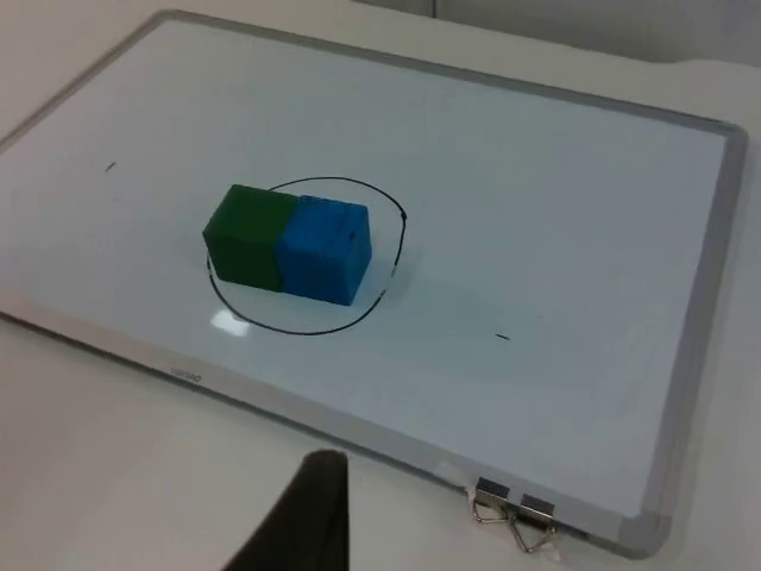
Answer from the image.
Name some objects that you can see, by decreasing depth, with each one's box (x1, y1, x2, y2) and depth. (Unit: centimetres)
- whiteboard: [0, 13, 743, 548]; 47.0 cm
- green cube: [203, 186, 297, 291]; 46.5 cm
- blue cube: [275, 196, 372, 306]; 45.4 cm

